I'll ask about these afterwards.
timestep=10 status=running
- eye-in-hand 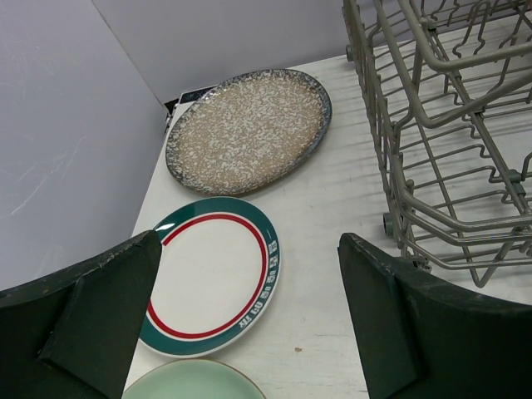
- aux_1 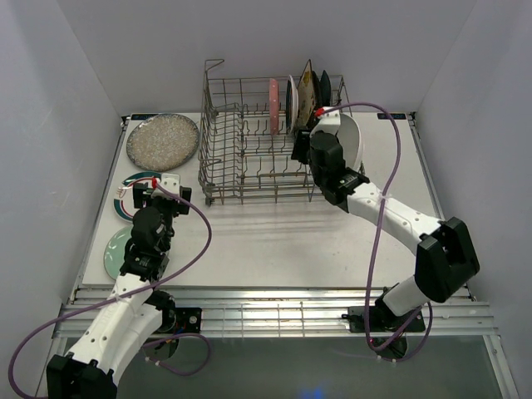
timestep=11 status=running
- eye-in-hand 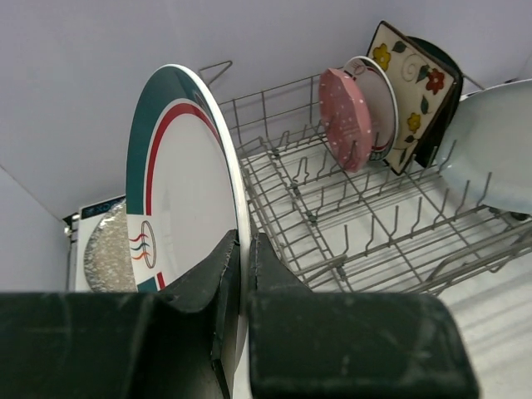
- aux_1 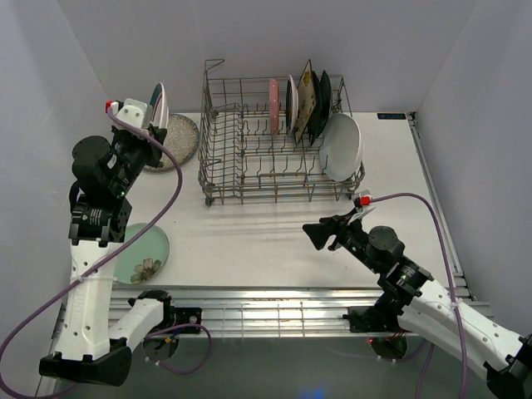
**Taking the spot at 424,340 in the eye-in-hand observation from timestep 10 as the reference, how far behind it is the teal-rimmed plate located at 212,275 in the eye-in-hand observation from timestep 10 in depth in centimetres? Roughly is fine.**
32cm

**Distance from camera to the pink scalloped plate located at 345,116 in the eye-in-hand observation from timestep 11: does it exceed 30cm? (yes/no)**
yes

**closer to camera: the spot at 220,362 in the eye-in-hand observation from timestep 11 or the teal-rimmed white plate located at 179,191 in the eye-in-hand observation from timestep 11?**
the spot at 220,362 in the eye-in-hand observation from timestep 11

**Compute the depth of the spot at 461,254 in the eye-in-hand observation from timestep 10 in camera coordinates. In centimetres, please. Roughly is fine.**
31cm

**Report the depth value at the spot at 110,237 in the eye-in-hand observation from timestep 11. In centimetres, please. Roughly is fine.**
67cm

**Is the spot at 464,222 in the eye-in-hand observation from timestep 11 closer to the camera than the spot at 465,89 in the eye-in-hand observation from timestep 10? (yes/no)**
no

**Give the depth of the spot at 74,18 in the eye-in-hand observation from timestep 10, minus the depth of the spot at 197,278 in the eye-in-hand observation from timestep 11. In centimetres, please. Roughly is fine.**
39cm

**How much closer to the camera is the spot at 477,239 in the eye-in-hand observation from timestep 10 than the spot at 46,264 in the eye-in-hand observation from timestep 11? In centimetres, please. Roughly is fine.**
41cm

